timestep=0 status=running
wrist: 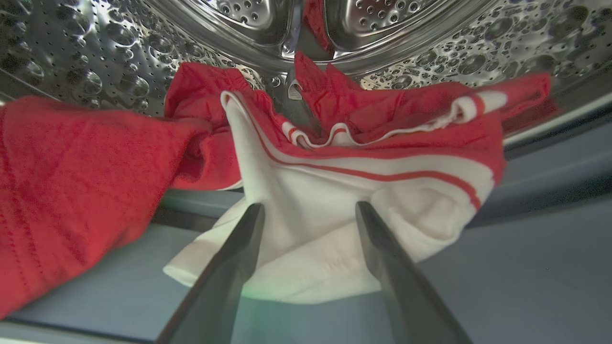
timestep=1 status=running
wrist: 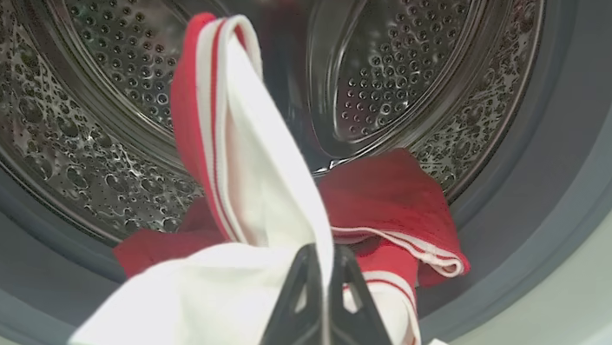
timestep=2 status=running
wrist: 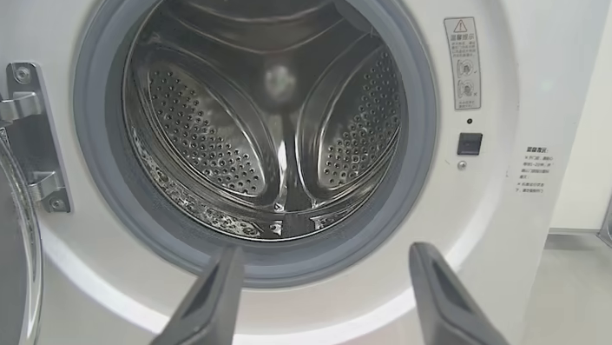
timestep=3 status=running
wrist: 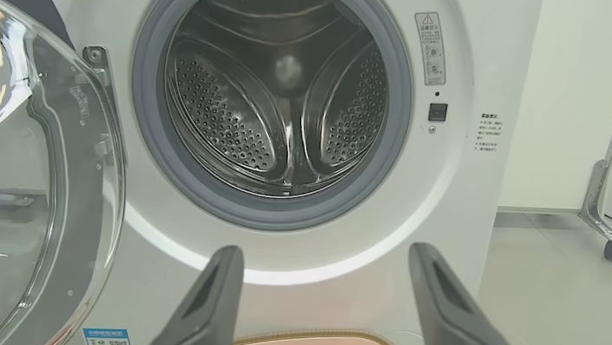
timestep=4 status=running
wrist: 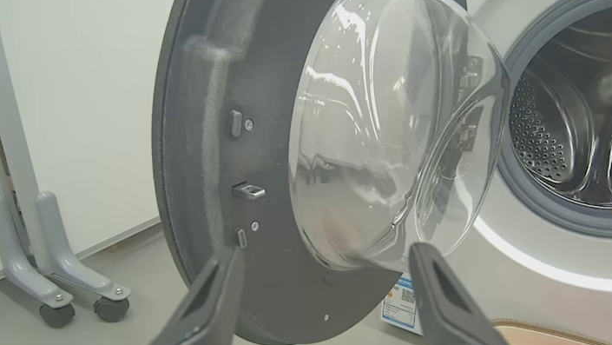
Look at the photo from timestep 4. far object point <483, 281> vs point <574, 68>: point <483, 281>
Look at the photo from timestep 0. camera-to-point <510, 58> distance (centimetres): 24
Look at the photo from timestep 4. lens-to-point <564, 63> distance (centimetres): 57
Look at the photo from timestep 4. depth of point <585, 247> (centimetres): 58
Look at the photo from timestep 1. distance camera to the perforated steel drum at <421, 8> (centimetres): 46
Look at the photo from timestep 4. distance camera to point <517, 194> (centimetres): 62
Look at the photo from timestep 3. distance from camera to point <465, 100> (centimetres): 51
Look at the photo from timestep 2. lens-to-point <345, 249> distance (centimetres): 45
